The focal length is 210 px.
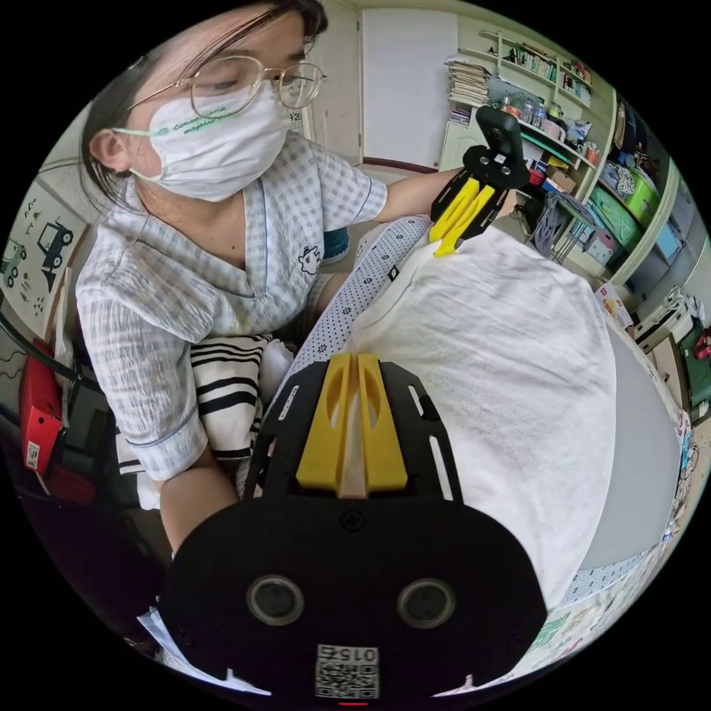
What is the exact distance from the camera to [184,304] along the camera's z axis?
6.80 inches

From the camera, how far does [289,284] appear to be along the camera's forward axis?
1.090ft

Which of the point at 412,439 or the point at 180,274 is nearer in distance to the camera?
the point at 412,439

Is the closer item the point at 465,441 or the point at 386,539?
the point at 386,539

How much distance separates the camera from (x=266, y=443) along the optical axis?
0.070 metres

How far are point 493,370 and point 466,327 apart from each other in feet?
0.185

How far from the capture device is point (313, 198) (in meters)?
0.274

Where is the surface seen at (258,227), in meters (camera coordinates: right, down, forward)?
(-0.139, -0.188, 0.241)

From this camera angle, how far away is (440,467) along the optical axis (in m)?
0.065

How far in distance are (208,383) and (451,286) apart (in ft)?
1.004

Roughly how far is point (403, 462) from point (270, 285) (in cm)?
32.1

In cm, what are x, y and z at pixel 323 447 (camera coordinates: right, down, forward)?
(-1.2, 3.0, 6.9)

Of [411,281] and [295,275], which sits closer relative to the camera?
[411,281]

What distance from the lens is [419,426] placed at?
2.99 inches

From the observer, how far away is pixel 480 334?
8.30 inches

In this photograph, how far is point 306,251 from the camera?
1.087 ft

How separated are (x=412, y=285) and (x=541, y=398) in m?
0.198

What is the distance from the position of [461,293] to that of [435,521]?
0.826ft

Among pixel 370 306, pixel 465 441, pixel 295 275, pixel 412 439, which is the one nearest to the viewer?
pixel 412 439

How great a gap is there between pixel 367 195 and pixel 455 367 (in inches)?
13.37

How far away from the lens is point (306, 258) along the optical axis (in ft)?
1.118

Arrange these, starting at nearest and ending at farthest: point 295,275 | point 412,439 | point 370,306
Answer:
point 412,439
point 370,306
point 295,275

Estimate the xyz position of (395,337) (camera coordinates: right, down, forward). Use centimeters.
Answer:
(4.0, -2.5, 21.3)
